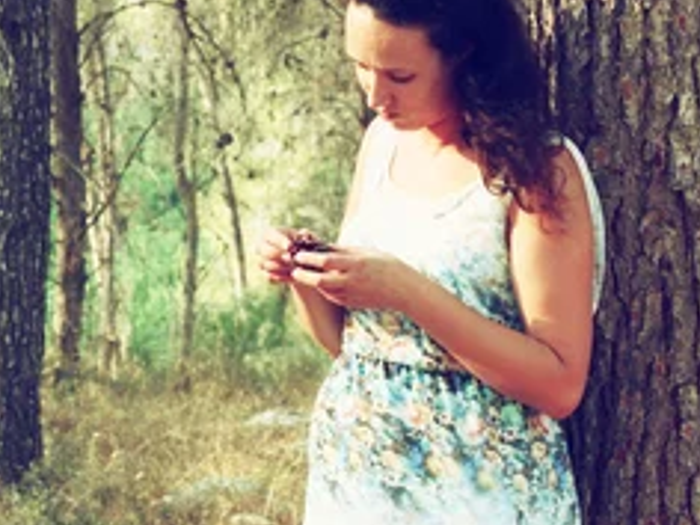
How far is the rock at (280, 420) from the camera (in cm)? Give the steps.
Edges: (244, 422), (307, 422)
Actual size ≈ 35.0 cm
Apparent size = 307 − 244 = 63 px
Focal length ≈ 1990 px
Depth = focal length × actual size ÷ apparent size = 1990 × 35.0 ÷ 63 = 1105.6 cm
